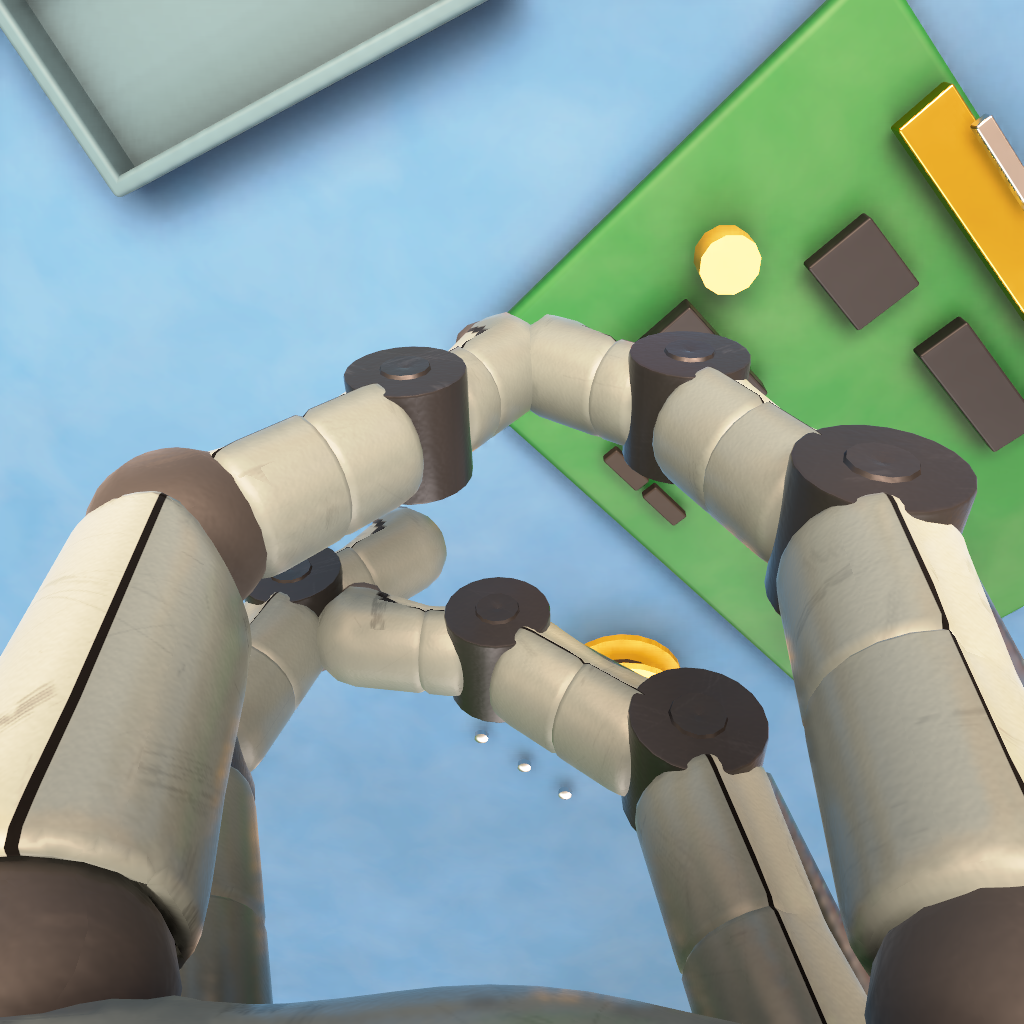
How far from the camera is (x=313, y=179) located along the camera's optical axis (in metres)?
0.29

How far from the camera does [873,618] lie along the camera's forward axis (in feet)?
0.20

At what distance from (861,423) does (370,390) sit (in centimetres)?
28.7

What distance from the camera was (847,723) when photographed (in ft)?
0.19

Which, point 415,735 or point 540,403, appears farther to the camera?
point 415,735

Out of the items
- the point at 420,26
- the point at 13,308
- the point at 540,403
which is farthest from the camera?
the point at 13,308

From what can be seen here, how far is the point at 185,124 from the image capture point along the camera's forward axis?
28.3 centimetres

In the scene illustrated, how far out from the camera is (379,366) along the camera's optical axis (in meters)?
0.10

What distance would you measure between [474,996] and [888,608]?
0.138 feet

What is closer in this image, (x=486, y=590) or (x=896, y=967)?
(x=896, y=967)

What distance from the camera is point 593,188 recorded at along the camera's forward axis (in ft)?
0.96

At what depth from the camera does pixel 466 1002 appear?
3.8 cm

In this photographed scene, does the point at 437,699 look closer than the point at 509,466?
No

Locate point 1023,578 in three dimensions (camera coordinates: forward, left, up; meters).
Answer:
(0.373, -0.242, -0.031)

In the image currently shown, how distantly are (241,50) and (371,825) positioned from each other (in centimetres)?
43.9

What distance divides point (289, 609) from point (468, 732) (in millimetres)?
361

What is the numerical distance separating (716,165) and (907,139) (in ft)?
0.20

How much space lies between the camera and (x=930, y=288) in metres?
0.30

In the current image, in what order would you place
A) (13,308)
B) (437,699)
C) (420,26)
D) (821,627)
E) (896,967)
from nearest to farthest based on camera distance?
(896,967), (821,627), (420,26), (13,308), (437,699)

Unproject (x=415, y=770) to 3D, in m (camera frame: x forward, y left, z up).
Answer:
(0.484, 0.059, -0.159)

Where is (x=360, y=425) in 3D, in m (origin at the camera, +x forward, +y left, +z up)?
(0.093, 0.018, 0.010)

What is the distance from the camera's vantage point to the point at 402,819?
51.2 centimetres
